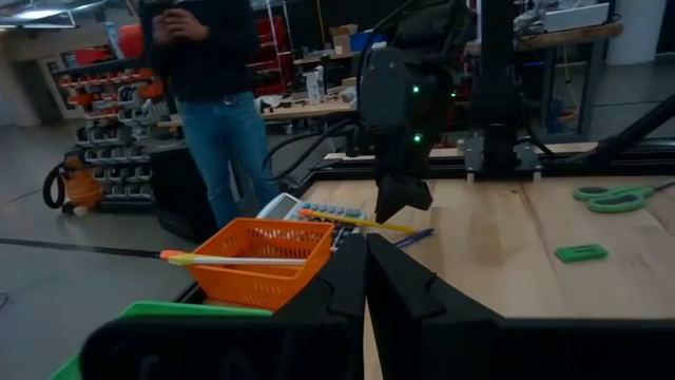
If someone dragged the calculator at (282, 209) to the orange bin at (254, 285), would that drag bring the object closer to the camera or farther from it? -> closer
Is the yellow pencil at (308, 212) past the 60 centimetres mark from the gripper's fingertips when measured in a straight line? Yes or no? -> No.
Which way — right or left — should the gripper move to line up with the calculator at (282, 209)? -> left
Can you tell if your hand is to the left of the orange bin at (254, 285)? Yes or no? -> No.
Within the camera frame, is the orange bin at (254, 285) situated up or down from the calculator at (282, 209)? -> down
